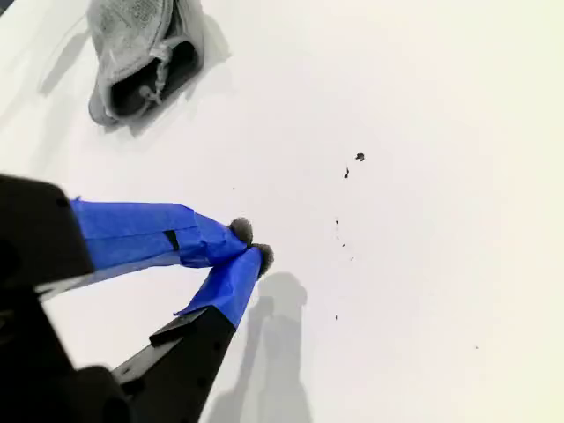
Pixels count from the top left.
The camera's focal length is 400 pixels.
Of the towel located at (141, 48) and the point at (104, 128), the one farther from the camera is the point at (104, 128).
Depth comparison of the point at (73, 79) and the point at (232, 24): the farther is the point at (73, 79).
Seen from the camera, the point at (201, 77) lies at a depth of 0.239m.
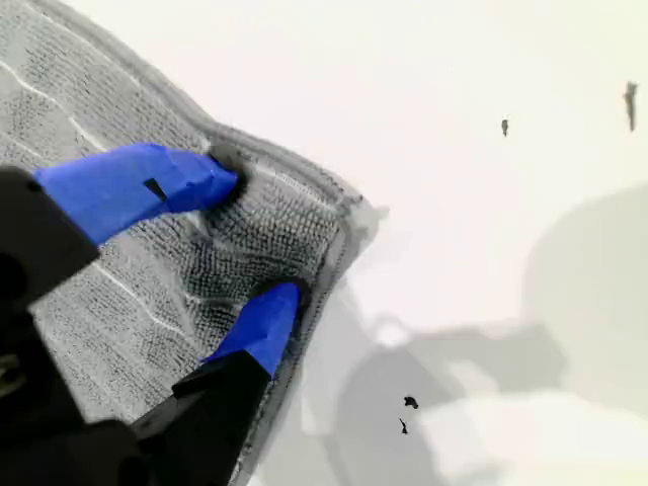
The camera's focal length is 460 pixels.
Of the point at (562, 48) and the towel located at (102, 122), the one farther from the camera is the towel located at (102, 122).
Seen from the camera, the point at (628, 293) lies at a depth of 0.093m.
